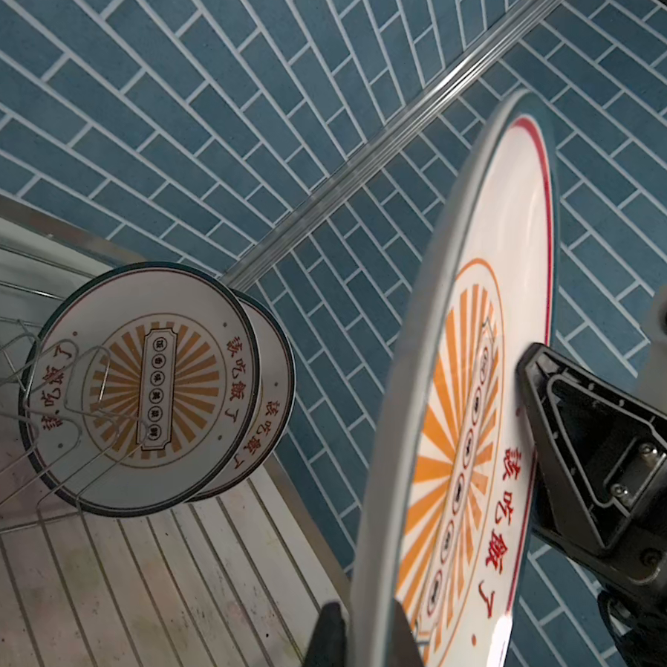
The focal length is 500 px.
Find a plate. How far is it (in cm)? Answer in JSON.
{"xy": [146, 358], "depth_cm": 38.9}
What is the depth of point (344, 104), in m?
0.738
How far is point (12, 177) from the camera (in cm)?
54.1
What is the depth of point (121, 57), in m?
0.511
